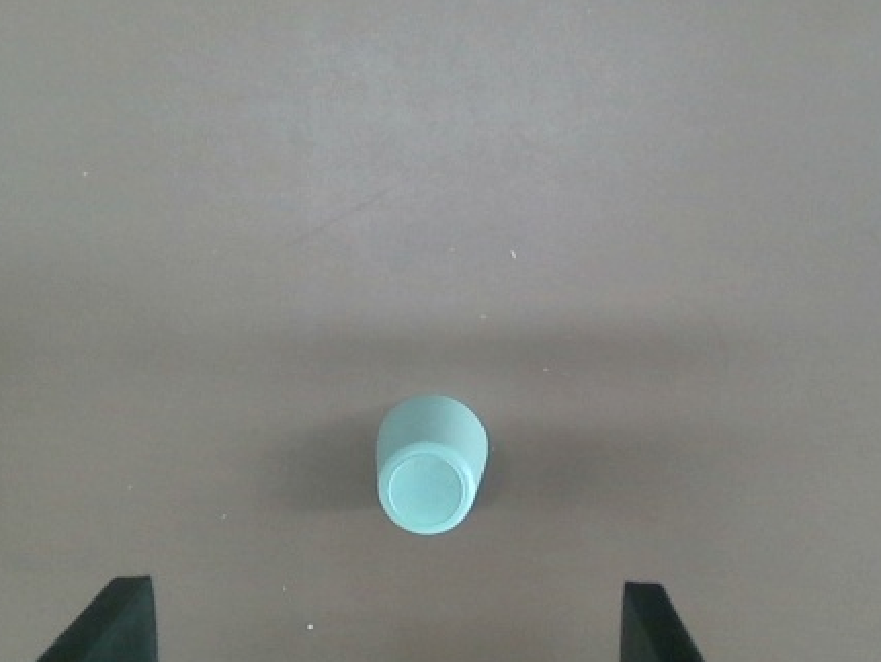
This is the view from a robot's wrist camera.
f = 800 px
Along the direction of approach, how far does the light blue cup near (x=433, y=443) lie ahead of the tips?
a. 407 mm b. 580 mm c. 286 mm
Answer: c. 286 mm
